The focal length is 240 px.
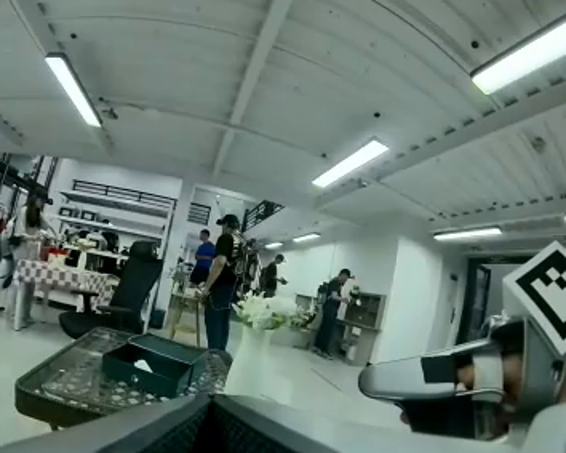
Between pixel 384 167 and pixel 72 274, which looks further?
pixel 384 167

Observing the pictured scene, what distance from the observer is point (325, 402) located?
2162 mm

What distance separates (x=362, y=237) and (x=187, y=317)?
3.897 m

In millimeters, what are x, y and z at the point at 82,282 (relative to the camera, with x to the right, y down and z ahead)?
(-1777, 434, 1639)

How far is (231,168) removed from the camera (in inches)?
164.88

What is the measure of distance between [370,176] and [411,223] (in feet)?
5.903

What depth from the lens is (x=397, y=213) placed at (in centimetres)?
471.3

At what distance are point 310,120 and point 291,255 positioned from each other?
358.1cm

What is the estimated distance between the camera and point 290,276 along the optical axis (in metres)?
5.617

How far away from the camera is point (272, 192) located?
4.648 m

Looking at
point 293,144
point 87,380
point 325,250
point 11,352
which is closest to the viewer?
point 87,380

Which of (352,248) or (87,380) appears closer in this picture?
(87,380)

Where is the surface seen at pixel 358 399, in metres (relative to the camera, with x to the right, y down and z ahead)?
(1.010, 1.946, 2.434)

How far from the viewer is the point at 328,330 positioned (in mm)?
4401

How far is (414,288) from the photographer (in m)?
4.510

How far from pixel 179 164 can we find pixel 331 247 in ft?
12.027

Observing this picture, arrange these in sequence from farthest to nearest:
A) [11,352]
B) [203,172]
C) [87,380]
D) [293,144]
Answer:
[203,172] > [293,144] > [11,352] > [87,380]

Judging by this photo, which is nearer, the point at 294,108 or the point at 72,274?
the point at 72,274

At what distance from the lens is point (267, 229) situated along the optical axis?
5612mm

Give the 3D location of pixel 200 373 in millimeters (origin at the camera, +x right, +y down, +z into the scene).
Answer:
(-254, 481, 661)

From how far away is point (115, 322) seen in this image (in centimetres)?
119.4

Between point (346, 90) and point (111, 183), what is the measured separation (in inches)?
194.05

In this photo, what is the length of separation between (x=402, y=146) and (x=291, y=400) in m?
3.090
